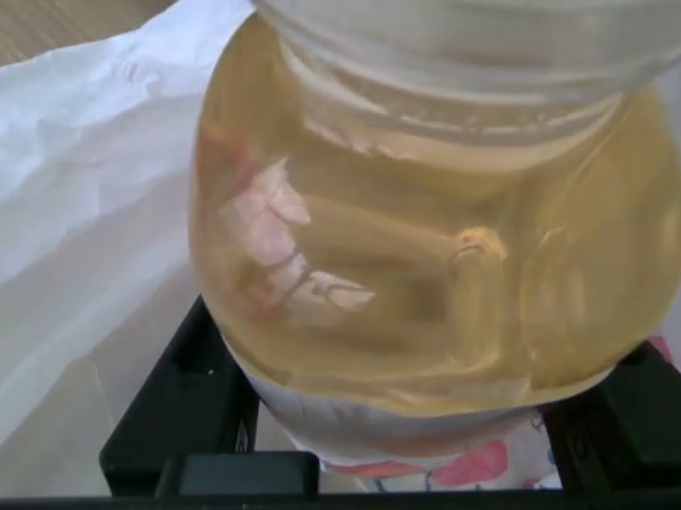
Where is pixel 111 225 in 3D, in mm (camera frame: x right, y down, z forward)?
(-105, -13, 213)

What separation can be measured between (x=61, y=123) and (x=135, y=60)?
0.179 ft

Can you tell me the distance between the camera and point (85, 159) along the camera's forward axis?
0.743ft

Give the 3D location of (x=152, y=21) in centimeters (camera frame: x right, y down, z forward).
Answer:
(-10.9, -13.6, 26.8)

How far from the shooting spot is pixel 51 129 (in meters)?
0.231

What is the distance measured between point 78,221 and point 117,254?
0.025 metres

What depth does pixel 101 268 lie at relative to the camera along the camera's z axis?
0.669 ft

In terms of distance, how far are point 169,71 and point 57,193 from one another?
0.090m

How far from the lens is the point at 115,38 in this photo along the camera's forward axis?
0.859 feet

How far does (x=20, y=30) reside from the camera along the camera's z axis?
258mm

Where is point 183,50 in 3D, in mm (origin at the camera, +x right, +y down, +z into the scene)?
(-88, -115, 258)

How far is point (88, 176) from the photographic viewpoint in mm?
223

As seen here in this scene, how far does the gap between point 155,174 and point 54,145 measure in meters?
0.052

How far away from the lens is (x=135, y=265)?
207mm

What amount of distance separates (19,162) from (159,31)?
107 mm

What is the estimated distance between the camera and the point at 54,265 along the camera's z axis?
202 millimetres

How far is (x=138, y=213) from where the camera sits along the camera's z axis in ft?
0.715

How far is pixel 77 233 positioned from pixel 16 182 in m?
0.042
